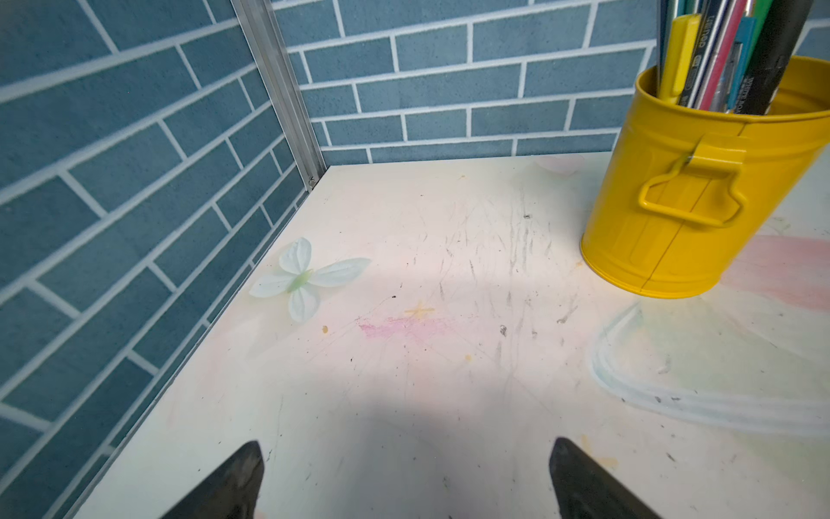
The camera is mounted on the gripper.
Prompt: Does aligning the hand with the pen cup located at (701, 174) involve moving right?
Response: Yep.

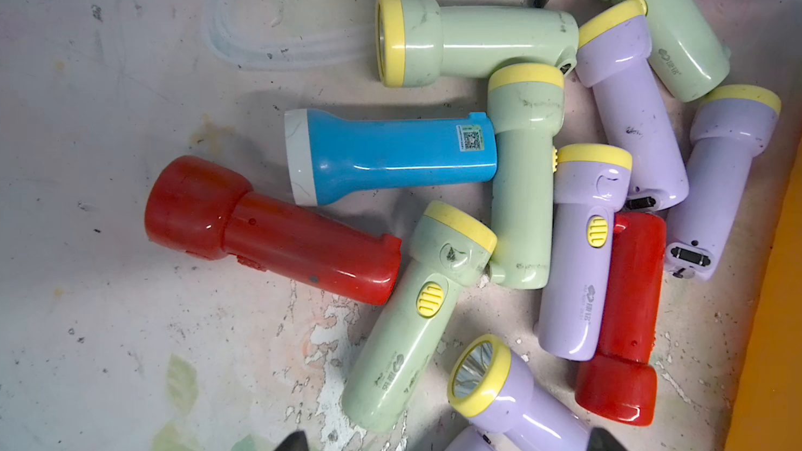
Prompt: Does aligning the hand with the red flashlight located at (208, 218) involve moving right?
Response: Nope.

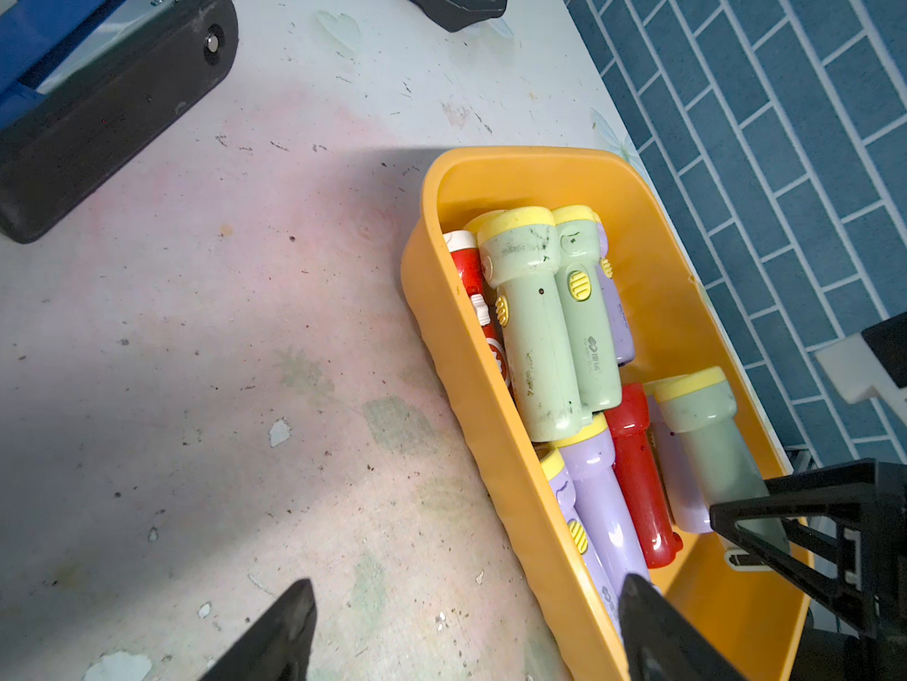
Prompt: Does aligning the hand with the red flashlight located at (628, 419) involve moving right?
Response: Yep.

